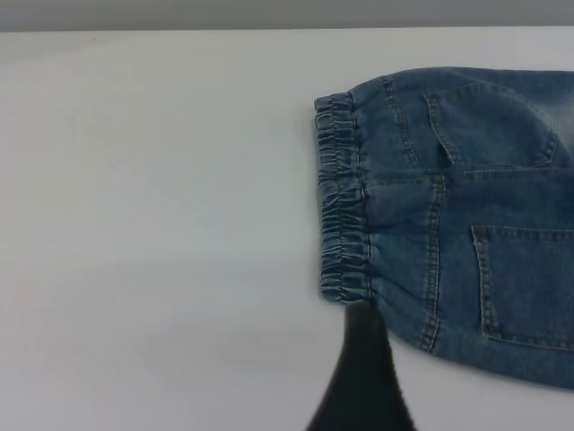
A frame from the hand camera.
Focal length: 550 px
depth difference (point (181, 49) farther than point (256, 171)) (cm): 12.5
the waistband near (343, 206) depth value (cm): 52.1
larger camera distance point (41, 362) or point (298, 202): point (298, 202)
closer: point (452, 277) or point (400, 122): point (452, 277)
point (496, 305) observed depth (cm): 46.9
